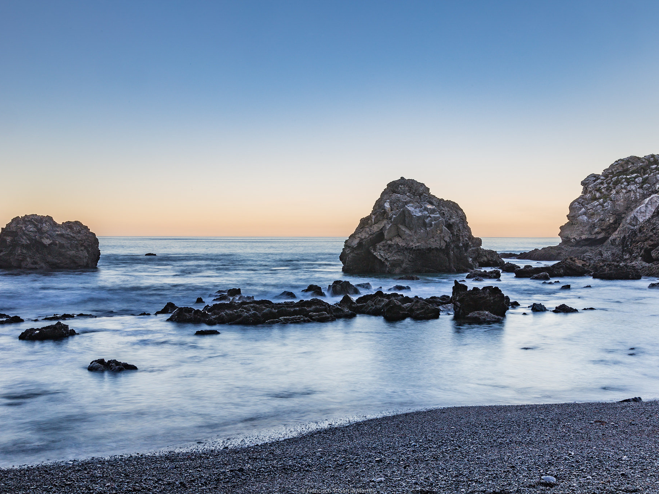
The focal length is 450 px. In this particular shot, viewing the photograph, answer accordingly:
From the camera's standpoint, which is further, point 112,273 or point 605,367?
point 112,273

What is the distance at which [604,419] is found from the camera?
7067mm

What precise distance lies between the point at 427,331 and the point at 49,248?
40.9m

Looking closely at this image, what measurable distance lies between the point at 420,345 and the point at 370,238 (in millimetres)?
28389

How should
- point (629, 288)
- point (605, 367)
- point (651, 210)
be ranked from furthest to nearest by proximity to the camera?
point (651, 210)
point (629, 288)
point (605, 367)

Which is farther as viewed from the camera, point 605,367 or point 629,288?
point 629,288

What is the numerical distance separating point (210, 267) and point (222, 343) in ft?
140

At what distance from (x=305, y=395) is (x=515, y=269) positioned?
3843cm

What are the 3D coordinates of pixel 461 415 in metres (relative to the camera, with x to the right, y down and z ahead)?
(2.32, 2.95, 7.90)

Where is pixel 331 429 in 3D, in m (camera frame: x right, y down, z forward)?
(0.04, 3.04, 7.57)

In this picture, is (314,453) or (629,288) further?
(629,288)

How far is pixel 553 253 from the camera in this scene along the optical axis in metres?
61.6

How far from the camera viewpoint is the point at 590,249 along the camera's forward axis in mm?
54815

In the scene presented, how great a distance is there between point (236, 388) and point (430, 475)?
6.48 metres

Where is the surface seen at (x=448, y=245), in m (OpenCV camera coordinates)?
(11.31, -0.16, 42.80)

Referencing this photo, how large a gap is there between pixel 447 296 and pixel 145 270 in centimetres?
3709

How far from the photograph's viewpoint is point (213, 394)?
33.2 ft

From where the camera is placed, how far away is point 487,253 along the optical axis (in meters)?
49.7

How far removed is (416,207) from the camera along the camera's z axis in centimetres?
4267

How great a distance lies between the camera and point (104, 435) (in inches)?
300

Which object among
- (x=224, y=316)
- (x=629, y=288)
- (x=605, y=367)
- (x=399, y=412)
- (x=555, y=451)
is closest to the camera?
(x=555, y=451)

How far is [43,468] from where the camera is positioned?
610 cm

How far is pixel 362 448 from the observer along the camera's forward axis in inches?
243
